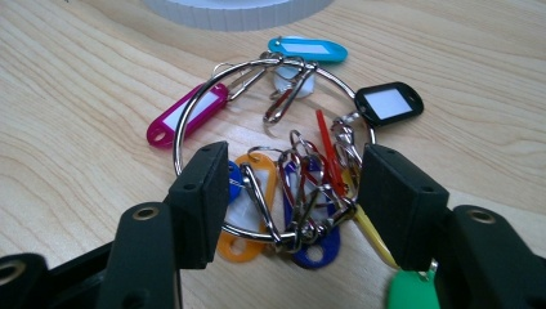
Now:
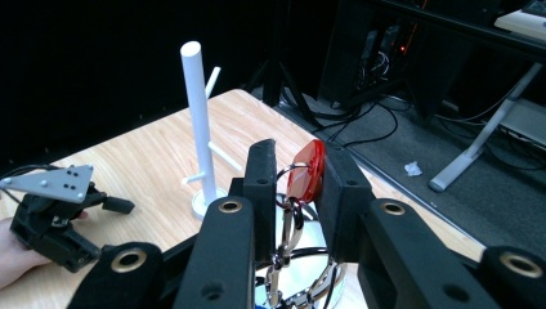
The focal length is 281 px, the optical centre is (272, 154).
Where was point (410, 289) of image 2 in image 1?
on the gripper
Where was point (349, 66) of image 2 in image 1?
out of view
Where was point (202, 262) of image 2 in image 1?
on the gripper
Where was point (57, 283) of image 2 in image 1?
out of view
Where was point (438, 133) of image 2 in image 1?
out of view
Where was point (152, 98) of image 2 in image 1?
out of view
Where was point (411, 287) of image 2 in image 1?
on the gripper
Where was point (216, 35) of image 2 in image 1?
out of view
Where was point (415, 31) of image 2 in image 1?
out of view
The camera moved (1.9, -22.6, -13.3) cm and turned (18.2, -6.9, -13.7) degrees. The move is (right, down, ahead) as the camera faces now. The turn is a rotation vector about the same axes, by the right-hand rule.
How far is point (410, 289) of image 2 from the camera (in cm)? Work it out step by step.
Same point in image 1: it moves with the camera, so can't triangulate
Depth ≈ 5.1 cm
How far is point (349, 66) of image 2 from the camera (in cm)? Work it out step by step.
Same point in image 1: out of view, so can't triangulate
Depth ≈ 155.1 cm
